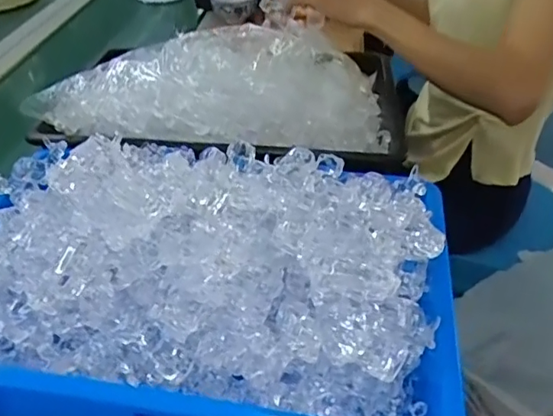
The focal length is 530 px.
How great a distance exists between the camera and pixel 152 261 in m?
0.421

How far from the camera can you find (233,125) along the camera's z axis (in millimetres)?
555

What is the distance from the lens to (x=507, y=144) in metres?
0.839

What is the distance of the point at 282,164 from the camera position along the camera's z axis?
1.555 ft

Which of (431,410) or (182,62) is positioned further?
(182,62)

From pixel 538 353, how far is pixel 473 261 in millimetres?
192

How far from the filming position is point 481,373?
0.915 metres

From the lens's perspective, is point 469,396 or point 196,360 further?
point 469,396

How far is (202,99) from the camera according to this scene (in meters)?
0.539

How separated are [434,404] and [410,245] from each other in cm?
11.3

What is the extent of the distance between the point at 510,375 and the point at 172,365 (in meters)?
0.736

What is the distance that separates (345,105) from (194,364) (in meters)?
0.339

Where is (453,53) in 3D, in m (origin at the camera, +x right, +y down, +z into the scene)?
(0.216, -0.188, 0.651)

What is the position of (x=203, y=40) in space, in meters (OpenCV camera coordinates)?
(-0.082, -0.189, 0.599)

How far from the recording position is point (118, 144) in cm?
45.0

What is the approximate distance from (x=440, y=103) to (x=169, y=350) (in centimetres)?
65.7

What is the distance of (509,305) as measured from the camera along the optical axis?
88.7 centimetres

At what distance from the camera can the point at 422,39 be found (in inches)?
26.04

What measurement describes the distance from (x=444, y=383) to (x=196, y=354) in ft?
0.585

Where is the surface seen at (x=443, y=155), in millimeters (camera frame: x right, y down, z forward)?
(291, -91, 928)

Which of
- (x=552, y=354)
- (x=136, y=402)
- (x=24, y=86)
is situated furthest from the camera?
(x=24, y=86)

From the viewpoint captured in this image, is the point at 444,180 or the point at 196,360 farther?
the point at 444,180

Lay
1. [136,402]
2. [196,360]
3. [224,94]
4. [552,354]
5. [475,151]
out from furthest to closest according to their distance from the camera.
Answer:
[552,354], [475,151], [224,94], [196,360], [136,402]
